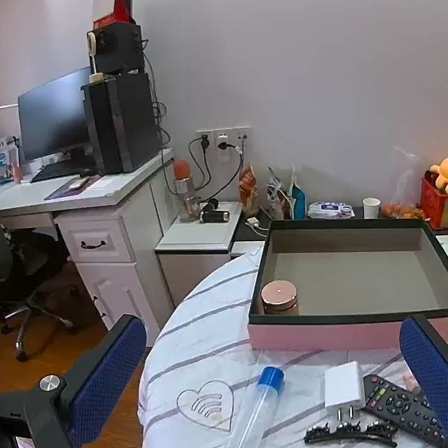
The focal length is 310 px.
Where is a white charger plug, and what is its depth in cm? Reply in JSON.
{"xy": [344, 389], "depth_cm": 27.5}
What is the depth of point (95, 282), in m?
1.04
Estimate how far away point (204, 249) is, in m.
1.11
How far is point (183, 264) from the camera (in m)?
1.15
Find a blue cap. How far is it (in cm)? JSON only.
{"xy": [271, 378], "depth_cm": 30.1}
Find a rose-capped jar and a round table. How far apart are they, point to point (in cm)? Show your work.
Rose-capped jar: pixel (278, 297), depth ≈ 36.8 cm
Round table: pixel (177, 328), depth ≈ 39.9 cm
Gap across the image ≈ 15.0 cm
Depth gap = 39.9 − 36.8 = 3.1 cm
Distance = √(gap across the image² + depth gap²) = √(15.0² + 3.1²) = 15.3 cm
